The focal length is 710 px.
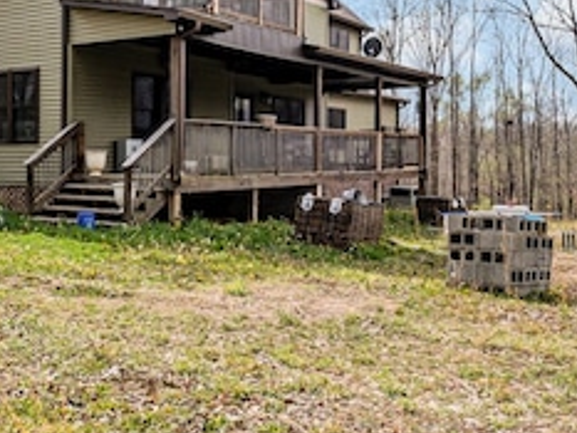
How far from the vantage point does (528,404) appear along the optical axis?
5187 mm

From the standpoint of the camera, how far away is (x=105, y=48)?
1483 cm

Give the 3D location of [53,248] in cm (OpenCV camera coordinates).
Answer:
(-323, 40, 1024)

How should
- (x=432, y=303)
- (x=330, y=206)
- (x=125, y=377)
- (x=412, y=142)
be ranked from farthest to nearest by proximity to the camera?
(x=412, y=142) > (x=330, y=206) > (x=432, y=303) > (x=125, y=377)

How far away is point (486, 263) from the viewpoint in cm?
938

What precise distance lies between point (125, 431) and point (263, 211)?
1268 centimetres

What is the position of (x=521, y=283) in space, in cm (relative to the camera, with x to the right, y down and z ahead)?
(307, 86, 925)

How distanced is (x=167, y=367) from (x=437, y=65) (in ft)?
104

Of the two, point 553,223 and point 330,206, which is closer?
point 330,206

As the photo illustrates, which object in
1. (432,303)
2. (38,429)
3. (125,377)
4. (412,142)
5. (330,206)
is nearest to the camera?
(38,429)

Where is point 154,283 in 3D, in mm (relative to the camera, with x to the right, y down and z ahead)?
(-1558, 760, 8697)

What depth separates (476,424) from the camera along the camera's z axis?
4.76m

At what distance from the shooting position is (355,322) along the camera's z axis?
742cm

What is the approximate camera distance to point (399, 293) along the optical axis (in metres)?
9.05

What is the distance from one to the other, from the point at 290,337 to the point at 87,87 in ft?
32.1

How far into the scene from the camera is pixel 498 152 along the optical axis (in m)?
35.9

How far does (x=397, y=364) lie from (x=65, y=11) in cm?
1126

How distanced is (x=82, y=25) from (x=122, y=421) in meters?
11.3

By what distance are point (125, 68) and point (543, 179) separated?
82.5 feet

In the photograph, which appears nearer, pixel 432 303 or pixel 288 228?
pixel 432 303

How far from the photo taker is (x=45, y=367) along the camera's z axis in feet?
17.7

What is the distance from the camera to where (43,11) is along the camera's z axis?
1464 cm

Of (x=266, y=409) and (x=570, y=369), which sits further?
(x=570, y=369)
